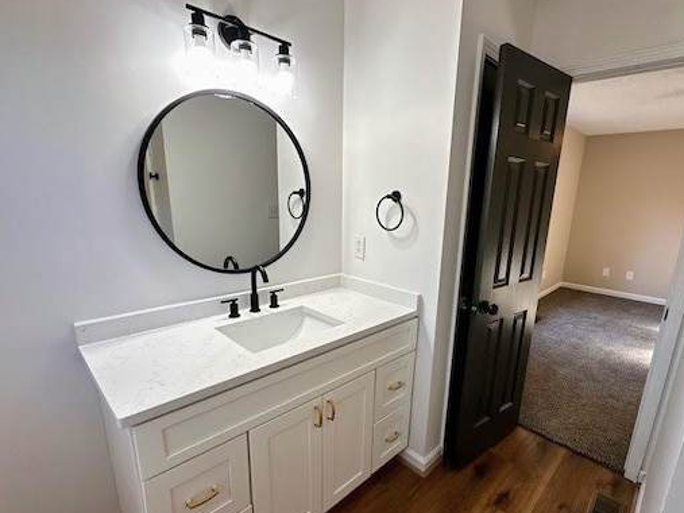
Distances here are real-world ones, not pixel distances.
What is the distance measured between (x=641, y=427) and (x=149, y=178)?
245 centimetres

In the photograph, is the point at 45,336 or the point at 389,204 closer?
the point at 45,336

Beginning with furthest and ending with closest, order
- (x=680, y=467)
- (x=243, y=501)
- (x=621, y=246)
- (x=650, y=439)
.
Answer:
(x=621, y=246)
(x=650, y=439)
(x=243, y=501)
(x=680, y=467)

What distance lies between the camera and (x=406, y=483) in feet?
5.46

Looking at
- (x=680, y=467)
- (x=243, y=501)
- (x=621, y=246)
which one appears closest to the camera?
(x=680, y=467)

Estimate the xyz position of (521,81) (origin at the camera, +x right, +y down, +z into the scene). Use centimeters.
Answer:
(76, -73, 149)

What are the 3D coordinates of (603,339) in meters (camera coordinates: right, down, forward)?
(2.69, 0.86, 3.36)

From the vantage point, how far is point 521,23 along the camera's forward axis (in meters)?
1.71

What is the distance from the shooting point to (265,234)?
170cm

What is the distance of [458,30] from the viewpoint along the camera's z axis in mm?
1406

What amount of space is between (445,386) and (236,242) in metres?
1.27

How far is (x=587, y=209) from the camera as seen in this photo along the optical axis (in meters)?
5.15

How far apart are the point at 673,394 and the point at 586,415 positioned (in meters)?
1.05

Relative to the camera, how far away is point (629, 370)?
2.71 m

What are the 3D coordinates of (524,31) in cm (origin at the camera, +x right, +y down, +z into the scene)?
(89, -108, 174)

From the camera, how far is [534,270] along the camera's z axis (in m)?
1.89

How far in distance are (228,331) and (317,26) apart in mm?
1461

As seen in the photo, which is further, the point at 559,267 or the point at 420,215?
the point at 559,267

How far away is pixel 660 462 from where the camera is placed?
113cm

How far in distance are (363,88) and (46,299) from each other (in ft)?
5.11

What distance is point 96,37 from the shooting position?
48.7 inches

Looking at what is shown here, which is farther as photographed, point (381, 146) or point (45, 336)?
point (381, 146)

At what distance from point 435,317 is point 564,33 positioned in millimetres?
1507
